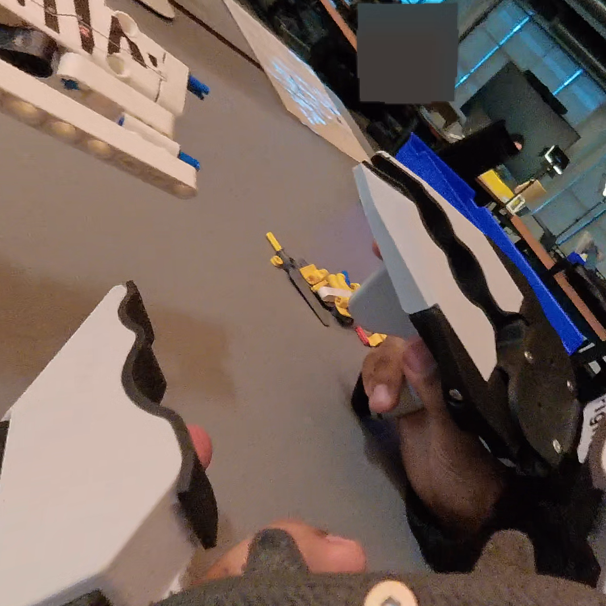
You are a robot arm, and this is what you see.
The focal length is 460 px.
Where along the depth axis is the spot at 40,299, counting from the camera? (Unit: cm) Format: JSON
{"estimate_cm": 19.5}

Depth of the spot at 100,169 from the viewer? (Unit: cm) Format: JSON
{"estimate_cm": 26.7}

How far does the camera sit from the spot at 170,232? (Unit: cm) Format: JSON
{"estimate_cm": 27.3}

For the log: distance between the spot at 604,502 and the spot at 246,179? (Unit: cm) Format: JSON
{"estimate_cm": 35.8}

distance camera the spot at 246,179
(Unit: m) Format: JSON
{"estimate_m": 0.383}

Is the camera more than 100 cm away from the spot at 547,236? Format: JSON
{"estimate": true}

